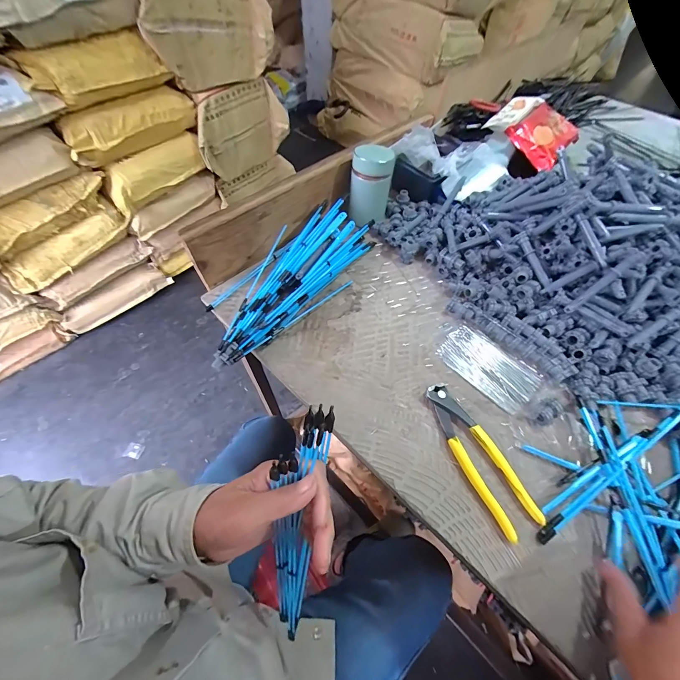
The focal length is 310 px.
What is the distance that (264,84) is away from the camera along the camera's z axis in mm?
1270

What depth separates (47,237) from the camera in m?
1.021

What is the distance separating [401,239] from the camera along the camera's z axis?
20.03 inches

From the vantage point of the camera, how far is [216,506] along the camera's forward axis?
0.244 m

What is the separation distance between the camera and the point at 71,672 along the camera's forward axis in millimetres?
168

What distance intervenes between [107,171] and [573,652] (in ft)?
4.937

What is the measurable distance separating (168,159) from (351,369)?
1240mm

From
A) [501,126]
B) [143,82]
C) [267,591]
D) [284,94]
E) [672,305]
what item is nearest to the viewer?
[672,305]

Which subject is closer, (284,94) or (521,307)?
(521,307)

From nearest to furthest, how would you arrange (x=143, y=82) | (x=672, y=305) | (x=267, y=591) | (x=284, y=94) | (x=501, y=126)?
1. (x=672, y=305)
2. (x=267, y=591)
3. (x=501, y=126)
4. (x=143, y=82)
5. (x=284, y=94)

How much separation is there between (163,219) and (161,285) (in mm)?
279

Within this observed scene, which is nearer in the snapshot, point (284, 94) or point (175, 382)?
point (175, 382)

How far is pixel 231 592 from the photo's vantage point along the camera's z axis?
384 millimetres

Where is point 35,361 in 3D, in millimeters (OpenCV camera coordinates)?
(-1157, 82, 1189)

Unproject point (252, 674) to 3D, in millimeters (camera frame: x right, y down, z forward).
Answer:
(-89, 343, 321)

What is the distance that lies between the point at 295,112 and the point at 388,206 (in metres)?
2.392

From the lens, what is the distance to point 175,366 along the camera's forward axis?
1.247 m

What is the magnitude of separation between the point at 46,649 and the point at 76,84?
1.225 meters

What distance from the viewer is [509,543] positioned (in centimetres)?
30.3

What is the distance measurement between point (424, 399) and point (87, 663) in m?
0.340

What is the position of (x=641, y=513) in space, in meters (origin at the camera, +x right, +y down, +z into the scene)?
(0.291, 0.168, 0.302)

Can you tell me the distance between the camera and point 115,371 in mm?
1190

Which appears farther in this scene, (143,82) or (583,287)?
(143,82)
